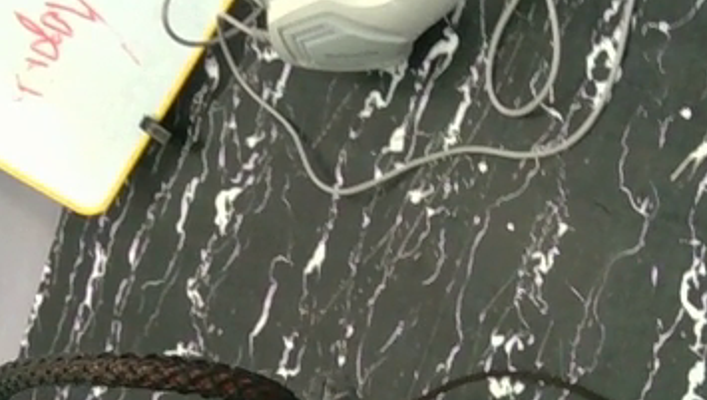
I want to know how far point (375, 351) is from point (445, 369). Use centimetres. A rough figure will do. Tell me briefly. Answer: Somewhere around 6 cm.
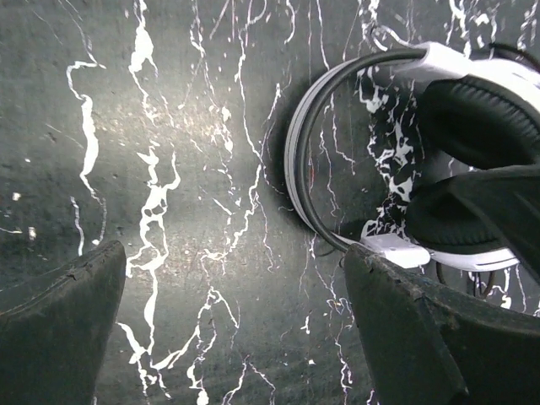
I want to know how far point (404, 347) is from point (110, 390). Use centimetres. A rough figure will do. Tell me briefly. Answer: Somewhere around 22 cm.
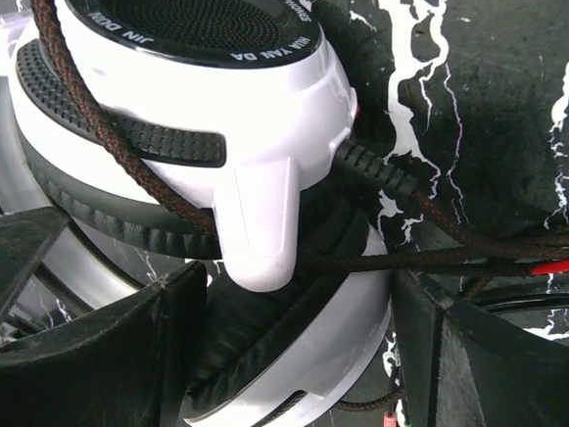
I want to know how far point (303, 54) is from point (247, 415). Use centimetres. A rough figure will do. Tell me briefly. Answer: Somewhere around 10 cm.
